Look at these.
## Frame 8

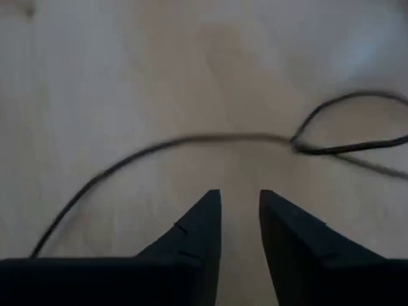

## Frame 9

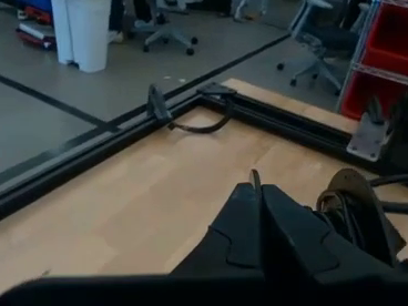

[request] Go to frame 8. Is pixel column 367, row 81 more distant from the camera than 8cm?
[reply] Yes.
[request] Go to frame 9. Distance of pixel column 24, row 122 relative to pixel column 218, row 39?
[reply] About 253.3cm.
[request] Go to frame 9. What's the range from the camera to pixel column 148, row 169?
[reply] That's 50.5cm.
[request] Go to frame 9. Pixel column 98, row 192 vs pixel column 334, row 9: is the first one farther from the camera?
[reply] No.
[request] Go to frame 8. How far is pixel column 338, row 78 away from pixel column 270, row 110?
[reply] It comes to 4.9cm.
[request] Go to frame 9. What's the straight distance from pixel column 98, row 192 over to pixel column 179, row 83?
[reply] ~246.0cm
